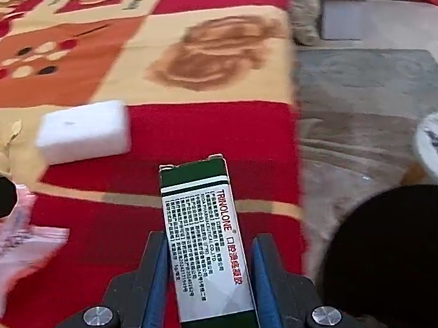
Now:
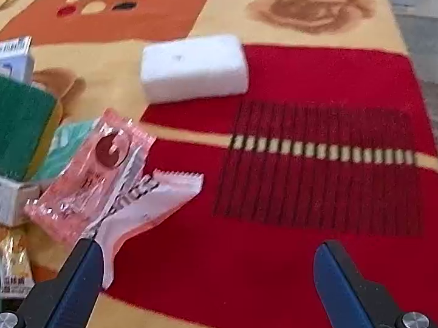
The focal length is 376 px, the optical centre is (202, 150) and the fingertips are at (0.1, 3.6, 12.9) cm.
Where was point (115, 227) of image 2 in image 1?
[3, 270]
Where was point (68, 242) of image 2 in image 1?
out of view
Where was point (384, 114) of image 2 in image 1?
[249, 165]
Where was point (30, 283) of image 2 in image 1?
out of view
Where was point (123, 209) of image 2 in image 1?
[5, 256]
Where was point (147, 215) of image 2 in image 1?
[26, 261]
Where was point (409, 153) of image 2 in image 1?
[267, 201]
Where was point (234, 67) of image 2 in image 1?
[112, 131]
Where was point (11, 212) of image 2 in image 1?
out of view
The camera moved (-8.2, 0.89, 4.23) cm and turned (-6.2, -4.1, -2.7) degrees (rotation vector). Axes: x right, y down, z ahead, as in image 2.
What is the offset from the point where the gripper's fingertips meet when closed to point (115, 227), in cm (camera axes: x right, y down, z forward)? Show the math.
Same point in image 1: (3, 270)
Lens distortion: too large to triangulate
Estimated depth ≈ 21.6 cm
Right of the camera ≈ -5.2 cm
Down from the camera ≈ 4.6 cm
From the fingertips = (right, down, depth) − fingertips = (-5.2, 4.6, 21.6) − (0.1, 3.6, 12.9) = (-5.3, 1.0, 8.7) cm
Between the fingers? no
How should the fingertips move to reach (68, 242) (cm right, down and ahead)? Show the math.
Same point in image 1: out of view, so can't triangulate
Estimated depth ≈ 21.4 cm
Right of the camera ≈ -8.1 cm
Down from the camera ≈ 5.6 cm
From the fingertips = (right, down, depth) − fingertips = (-8.1, 5.6, 21.4) − (0.1, 3.6, 12.9) = (-8.2, 2.0, 8.5) cm
Between the fingers? no
